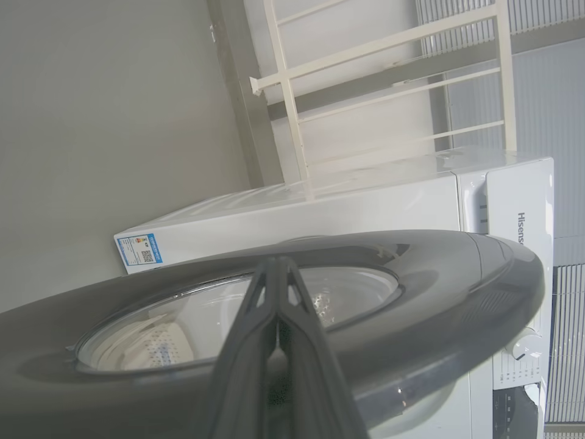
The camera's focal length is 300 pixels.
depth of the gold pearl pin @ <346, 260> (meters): Gold pearl pin not found
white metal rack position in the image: <383, 80>
